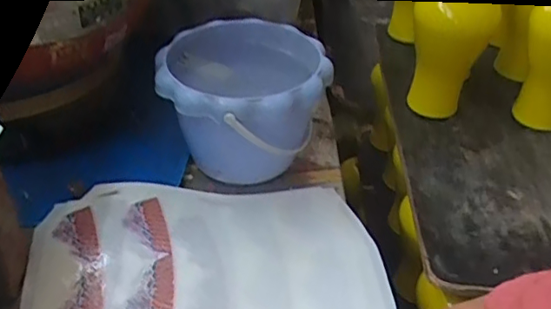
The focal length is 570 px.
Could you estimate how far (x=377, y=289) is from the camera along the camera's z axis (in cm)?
45.8

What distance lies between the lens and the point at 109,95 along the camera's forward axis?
56.3 centimetres

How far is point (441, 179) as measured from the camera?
2.320 feet

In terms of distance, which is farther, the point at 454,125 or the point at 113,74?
the point at 454,125

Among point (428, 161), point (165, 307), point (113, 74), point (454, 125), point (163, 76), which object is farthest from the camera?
point (454, 125)

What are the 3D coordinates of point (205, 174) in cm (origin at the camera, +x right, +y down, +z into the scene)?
(-6.9, 1.9, 56.0)

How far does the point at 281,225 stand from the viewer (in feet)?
1.636

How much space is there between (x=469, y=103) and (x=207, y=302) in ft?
1.786

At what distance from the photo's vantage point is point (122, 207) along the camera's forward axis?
49.7 centimetres

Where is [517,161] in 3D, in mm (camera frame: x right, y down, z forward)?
(326, 10, 766)

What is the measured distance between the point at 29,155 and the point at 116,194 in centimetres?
10.2

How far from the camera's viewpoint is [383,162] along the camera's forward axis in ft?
3.780

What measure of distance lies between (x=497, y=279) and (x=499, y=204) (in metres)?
0.137

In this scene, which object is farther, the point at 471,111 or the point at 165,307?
the point at 471,111

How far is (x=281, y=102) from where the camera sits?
465 mm

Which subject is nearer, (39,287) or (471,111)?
(39,287)

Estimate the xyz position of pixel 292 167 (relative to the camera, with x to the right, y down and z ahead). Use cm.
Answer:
(1.7, 1.3, 58.4)

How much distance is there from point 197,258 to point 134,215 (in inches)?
2.78

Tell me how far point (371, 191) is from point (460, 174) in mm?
370

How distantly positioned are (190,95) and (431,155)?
387mm

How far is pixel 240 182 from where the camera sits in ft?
1.792

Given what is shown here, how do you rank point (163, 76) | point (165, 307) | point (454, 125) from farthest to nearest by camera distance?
point (454, 125) → point (163, 76) → point (165, 307)

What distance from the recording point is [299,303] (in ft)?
1.473
